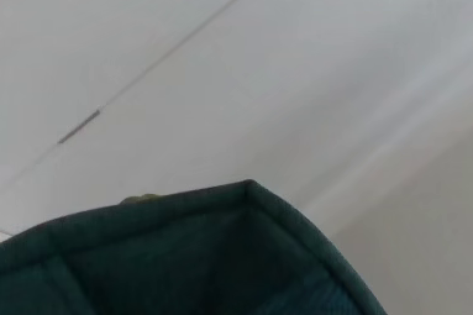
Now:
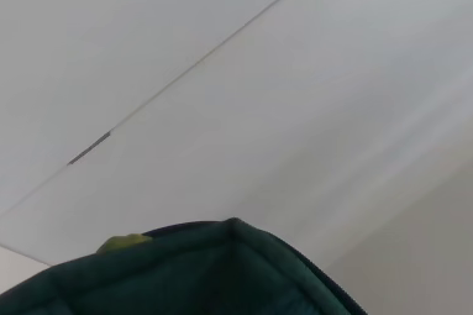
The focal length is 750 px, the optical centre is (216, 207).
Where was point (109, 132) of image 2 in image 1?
[99, 110]
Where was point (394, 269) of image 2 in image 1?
[391, 243]
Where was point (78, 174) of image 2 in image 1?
[68, 154]
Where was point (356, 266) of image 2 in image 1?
[353, 240]
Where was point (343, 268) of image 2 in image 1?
[341, 242]
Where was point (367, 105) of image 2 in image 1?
[364, 78]
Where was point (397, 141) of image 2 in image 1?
[394, 113]
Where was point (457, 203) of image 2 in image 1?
[455, 175]
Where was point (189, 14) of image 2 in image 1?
out of view
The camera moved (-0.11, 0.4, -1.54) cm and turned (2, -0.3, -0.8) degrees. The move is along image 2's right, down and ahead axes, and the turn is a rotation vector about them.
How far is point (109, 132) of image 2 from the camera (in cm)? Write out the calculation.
In image 1: (99, 110)
Lens distortion: small
Corrected for the turn = (99, 110) rotated by (-2, 0.3, 0.8) degrees = (105, 135)
Shift in x = 105 - 109 = -4 px, too small to triangulate
Estimated depth ≈ 61.7 cm
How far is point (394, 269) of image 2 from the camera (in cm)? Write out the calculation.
In image 1: (391, 243)
Lens distortion: small
Corrected for the turn = (391, 243) rotated by (-2, 0.3, 0.8) degrees = (395, 272)
Shift in y = 272 - 269 = 3 px, too small to triangulate
Estimated depth ≈ 161.8 cm
